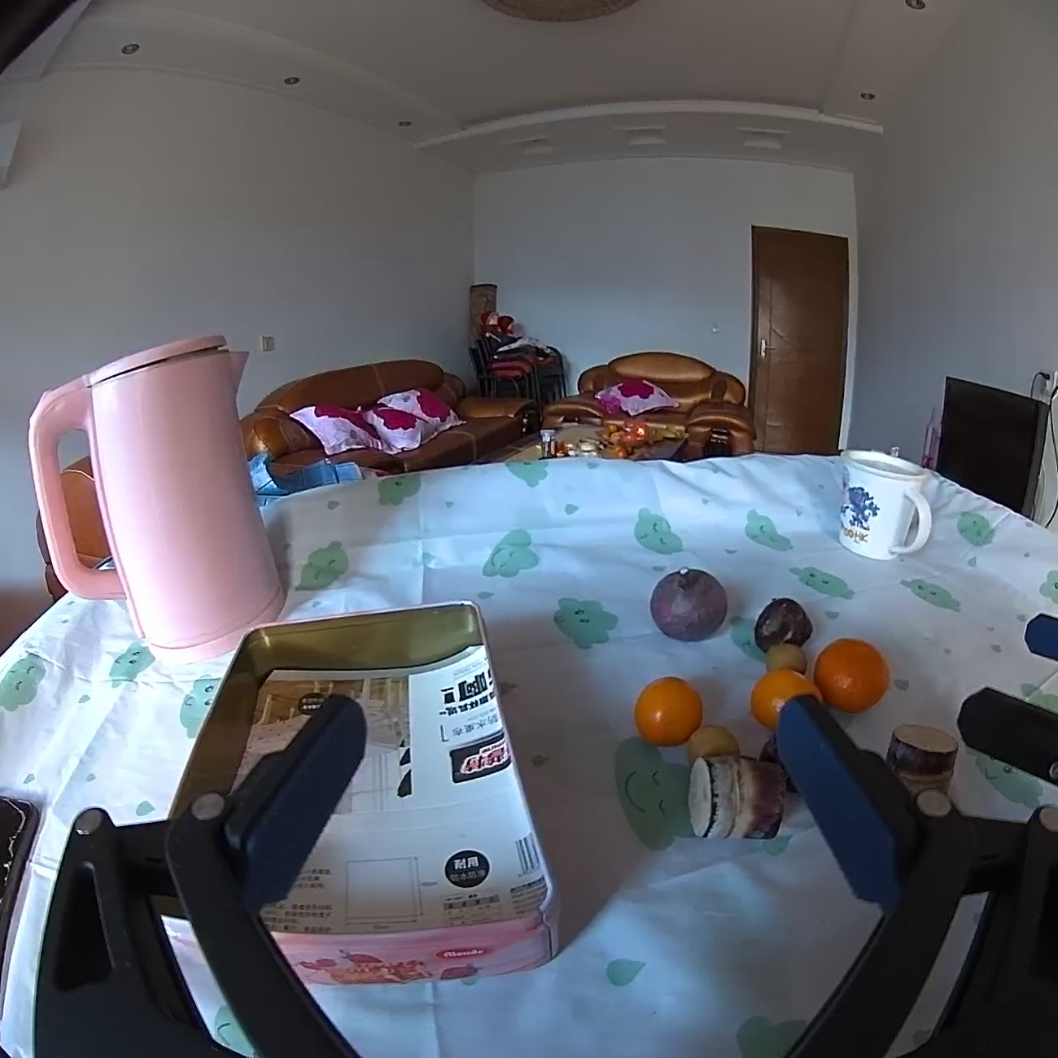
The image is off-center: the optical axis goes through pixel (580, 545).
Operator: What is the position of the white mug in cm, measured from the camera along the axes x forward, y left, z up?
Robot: (41.9, -31.0, 5.8)
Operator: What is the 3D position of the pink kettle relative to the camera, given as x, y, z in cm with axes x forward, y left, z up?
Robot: (28.7, 27.0, -1.5)
